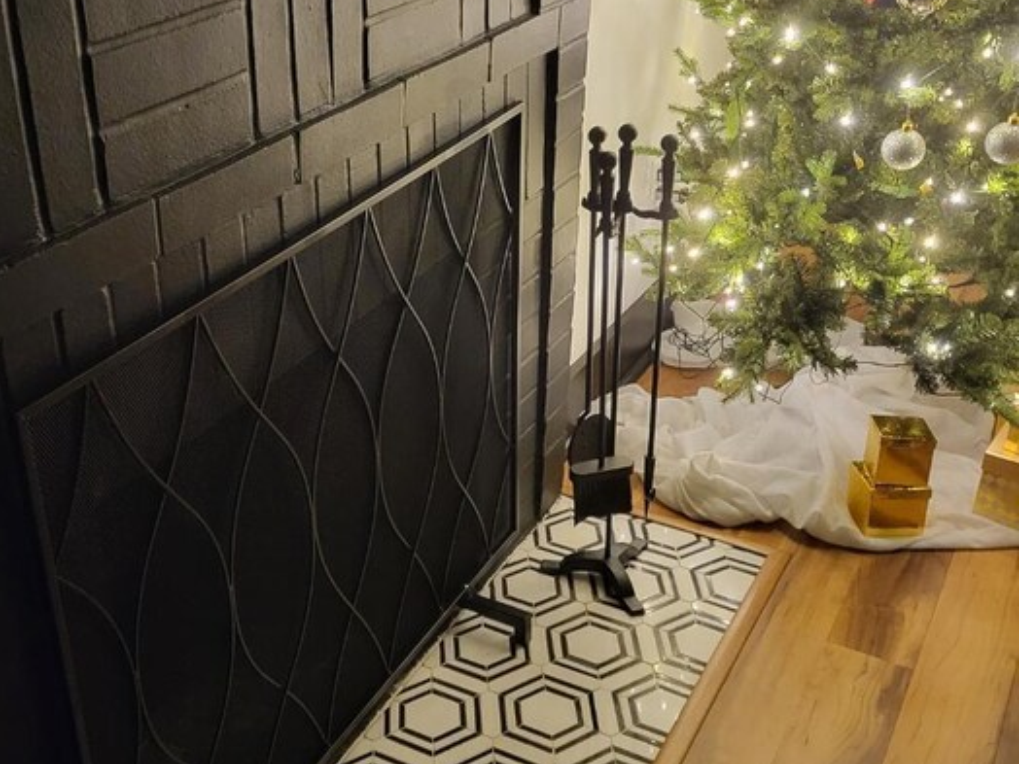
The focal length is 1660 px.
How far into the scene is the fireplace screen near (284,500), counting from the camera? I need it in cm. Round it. 182 centimeters
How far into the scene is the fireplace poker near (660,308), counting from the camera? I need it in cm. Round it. 224 centimeters
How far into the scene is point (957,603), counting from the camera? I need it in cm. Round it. 239 centimeters
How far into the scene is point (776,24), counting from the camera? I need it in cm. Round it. 255 centimeters
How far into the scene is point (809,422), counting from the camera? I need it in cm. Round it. 276 centimeters
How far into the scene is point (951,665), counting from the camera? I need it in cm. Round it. 227 centimeters
